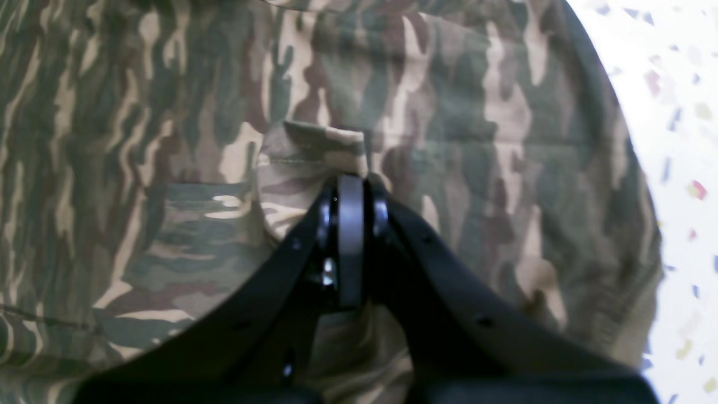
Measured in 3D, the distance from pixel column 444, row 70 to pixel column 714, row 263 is eighteen centimetres.
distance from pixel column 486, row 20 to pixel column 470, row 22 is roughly one centimetre
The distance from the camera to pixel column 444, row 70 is eighteen centimetres.
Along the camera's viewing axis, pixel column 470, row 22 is nineteen centimetres out.
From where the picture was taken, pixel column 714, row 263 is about sixteen centimetres away.
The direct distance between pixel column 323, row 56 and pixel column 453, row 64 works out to eight centimetres.
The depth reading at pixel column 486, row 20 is eighteen centimetres.
